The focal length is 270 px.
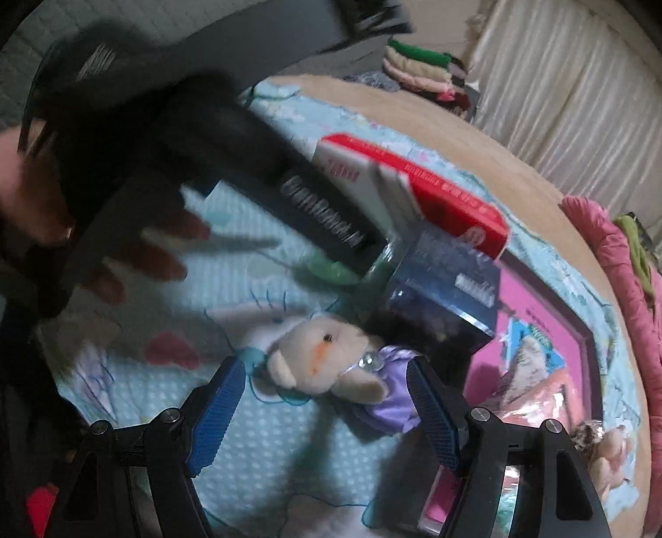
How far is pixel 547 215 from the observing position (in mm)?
618

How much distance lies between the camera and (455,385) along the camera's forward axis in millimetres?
146

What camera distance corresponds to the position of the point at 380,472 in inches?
4.78

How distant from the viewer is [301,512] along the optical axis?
96 millimetres

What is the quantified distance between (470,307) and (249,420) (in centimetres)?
13.9

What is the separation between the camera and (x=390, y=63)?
141.8 centimetres

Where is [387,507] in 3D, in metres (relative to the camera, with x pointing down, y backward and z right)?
(0.130, -0.104, 0.032)

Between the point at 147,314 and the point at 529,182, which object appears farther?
the point at 529,182

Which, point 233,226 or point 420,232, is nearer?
point 420,232

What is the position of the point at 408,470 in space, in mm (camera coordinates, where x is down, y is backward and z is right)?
(117, -122, 46)

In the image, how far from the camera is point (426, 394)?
8.8 centimetres

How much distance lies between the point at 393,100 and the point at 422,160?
654mm

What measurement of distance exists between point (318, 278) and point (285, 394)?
97mm

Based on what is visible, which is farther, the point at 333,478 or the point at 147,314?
the point at 147,314

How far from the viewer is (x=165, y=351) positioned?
0.133 m

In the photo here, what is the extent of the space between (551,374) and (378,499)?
0.415ft

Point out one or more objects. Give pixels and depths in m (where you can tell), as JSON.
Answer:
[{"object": "bear", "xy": [333, 361], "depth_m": 0.133}, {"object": "tray", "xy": [584, 334]}, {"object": "blue box", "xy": [443, 290], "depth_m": 0.148}]

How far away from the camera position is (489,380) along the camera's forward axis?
0.584 feet
